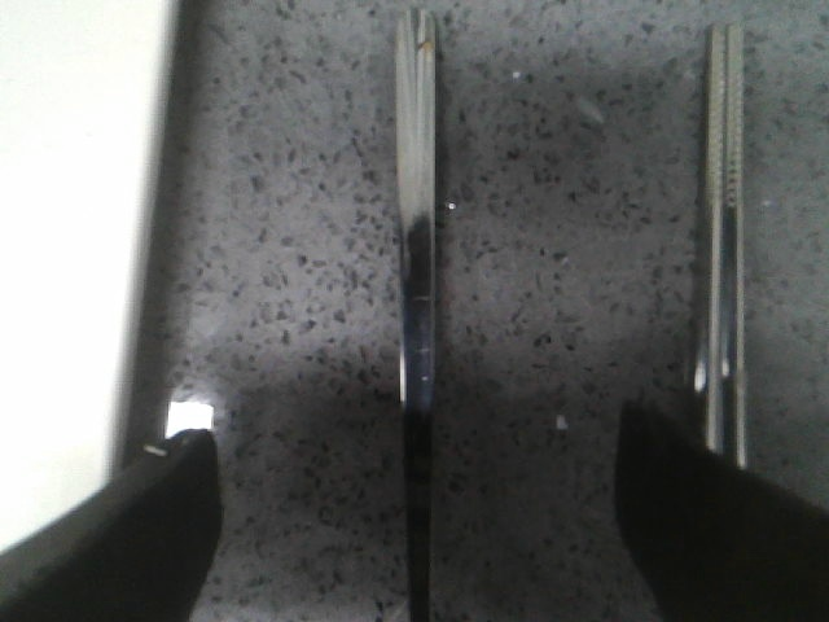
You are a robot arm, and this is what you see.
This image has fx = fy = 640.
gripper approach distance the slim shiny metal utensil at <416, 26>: 5.2 centimetres.
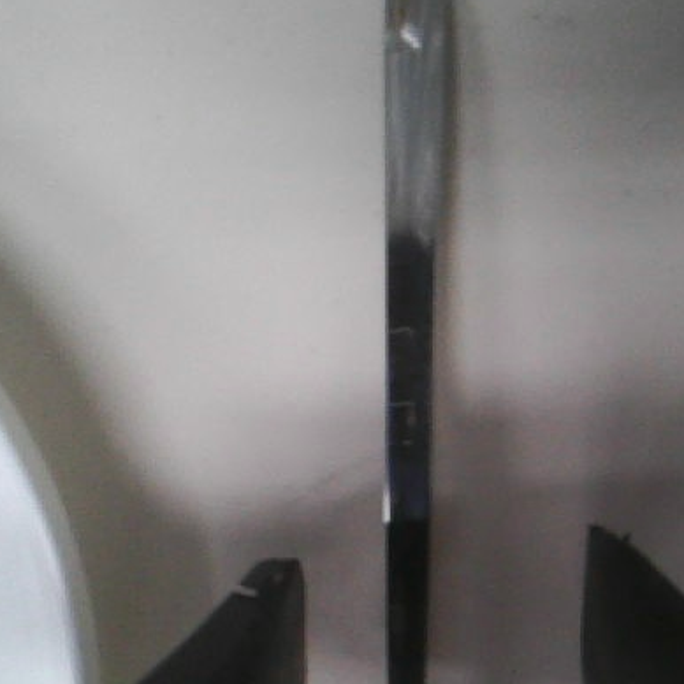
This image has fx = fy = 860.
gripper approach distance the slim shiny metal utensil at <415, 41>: 3.9 centimetres.
